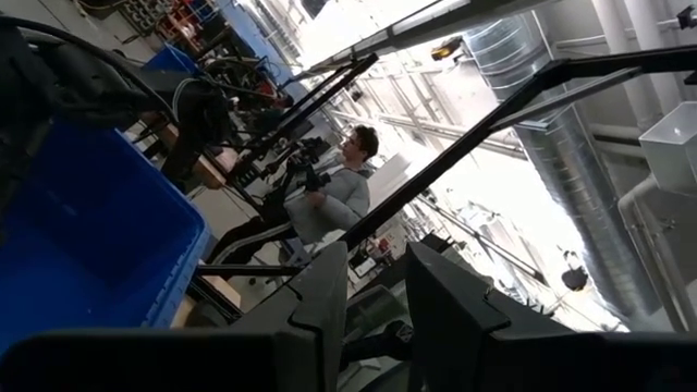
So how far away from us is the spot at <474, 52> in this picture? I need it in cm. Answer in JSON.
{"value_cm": 250.0}
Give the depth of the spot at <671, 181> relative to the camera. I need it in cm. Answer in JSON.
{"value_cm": 178.6}
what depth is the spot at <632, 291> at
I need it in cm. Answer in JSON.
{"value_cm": 310.0}
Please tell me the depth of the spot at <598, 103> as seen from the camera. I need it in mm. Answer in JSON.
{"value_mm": 2488}
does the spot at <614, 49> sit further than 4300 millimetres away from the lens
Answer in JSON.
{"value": false}
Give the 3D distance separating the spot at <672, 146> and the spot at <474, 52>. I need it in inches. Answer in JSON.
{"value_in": 52.3}
